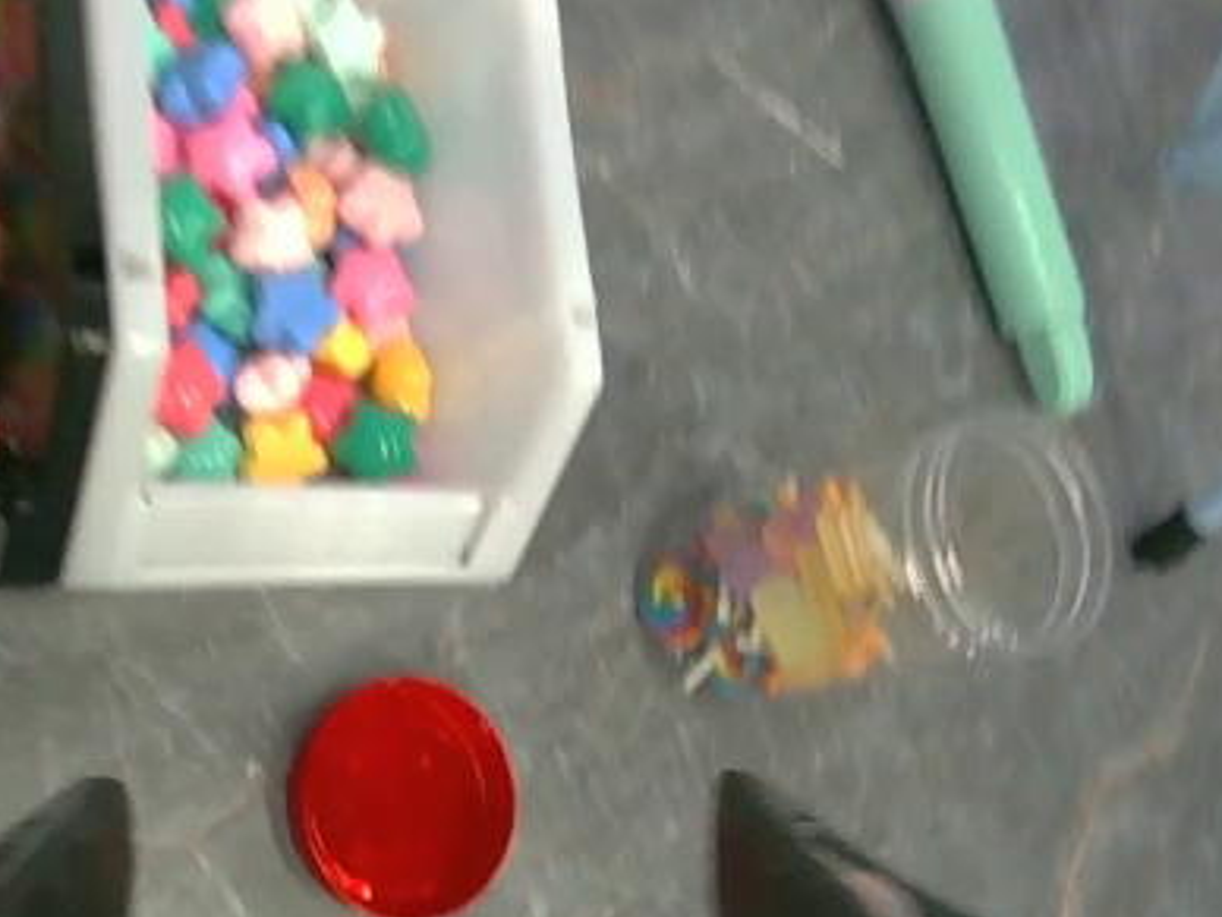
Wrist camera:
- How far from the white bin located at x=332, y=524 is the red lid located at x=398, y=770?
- 0.076 m.
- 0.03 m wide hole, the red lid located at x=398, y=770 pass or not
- Nope.
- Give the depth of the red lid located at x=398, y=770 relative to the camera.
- 0.368 m.
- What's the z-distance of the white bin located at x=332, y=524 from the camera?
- 0.328 m.
